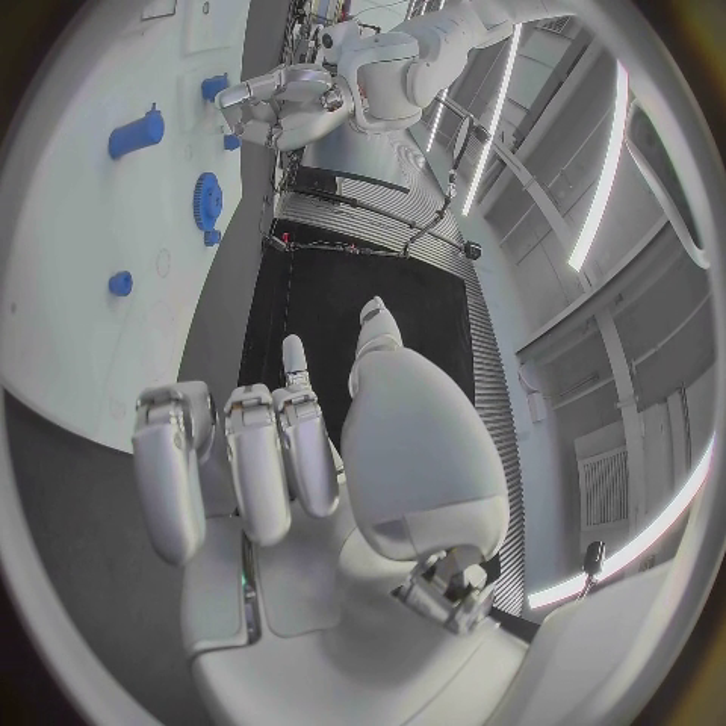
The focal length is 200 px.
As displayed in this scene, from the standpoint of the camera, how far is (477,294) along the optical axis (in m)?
1.85

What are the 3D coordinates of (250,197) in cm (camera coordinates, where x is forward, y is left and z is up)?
(39.1, 25.5, 32.0)

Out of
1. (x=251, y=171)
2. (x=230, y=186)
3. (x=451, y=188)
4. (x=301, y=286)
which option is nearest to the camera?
(x=230, y=186)

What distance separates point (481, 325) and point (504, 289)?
819 millimetres

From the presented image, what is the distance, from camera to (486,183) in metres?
2.29

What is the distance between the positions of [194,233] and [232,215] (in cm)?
14.4

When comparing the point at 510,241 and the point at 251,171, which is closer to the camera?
the point at 251,171

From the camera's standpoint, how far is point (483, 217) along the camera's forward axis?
2425mm

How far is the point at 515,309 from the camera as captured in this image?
6.686 feet

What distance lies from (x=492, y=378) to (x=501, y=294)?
98.6cm

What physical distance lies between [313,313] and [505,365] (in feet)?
6.29

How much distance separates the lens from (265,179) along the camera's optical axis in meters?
0.49

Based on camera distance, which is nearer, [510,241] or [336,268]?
[336,268]

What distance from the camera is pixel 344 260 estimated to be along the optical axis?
1145mm

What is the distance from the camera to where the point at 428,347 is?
4.174 feet

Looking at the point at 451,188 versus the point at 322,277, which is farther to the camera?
the point at 322,277

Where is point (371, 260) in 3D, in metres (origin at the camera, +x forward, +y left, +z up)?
(1.211, -0.097, 0.511)

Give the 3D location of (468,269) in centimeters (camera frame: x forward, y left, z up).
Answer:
(188.6, -119.4, 79.0)

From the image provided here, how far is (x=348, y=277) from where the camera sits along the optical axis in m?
1.13

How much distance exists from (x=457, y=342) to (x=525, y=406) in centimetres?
118.8

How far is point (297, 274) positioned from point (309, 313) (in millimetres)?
193

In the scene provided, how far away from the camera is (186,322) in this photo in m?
0.21

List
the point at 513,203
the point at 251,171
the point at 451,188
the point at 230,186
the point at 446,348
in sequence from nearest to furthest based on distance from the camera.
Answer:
the point at 230,186
the point at 251,171
the point at 451,188
the point at 446,348
the point at 513,203
